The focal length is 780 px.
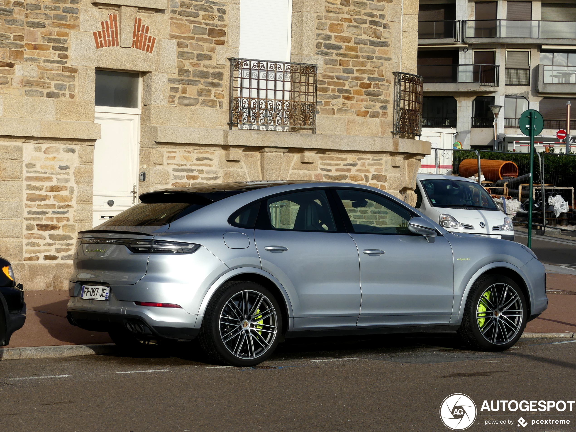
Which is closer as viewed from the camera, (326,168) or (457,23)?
(326,168)

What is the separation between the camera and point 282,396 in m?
5.65

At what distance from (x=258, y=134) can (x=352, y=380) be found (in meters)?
7.90

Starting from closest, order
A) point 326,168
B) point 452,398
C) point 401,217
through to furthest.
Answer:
point 452,398, point 401,217, point 326,168

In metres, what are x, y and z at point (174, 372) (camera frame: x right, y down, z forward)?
(-0.95, 1.30, 6.50)

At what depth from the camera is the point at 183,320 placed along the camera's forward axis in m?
6.35

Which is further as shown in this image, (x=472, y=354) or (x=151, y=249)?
(x=472, y=354)

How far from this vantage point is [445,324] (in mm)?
7660

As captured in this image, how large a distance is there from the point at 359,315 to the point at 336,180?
25.1ft

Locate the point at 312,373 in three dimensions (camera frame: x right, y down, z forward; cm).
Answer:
(21, 133, 657)

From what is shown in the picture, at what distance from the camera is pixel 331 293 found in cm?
702

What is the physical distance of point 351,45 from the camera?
14.6 m

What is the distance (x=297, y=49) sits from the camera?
46.7 ft

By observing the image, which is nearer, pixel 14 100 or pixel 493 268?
pixel 493 268

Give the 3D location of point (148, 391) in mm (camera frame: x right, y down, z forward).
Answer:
(-1025, 1290, 5727)

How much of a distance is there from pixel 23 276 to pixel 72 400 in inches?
268

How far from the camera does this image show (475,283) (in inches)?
308

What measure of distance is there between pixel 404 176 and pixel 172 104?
497cm

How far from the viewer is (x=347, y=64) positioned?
14.6m

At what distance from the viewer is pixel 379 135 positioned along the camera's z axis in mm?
15000

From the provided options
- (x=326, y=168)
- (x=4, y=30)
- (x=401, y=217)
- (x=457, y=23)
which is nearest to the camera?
(x=401, y=217)

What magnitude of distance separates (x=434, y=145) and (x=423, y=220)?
40770 mm

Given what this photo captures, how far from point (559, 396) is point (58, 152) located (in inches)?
346
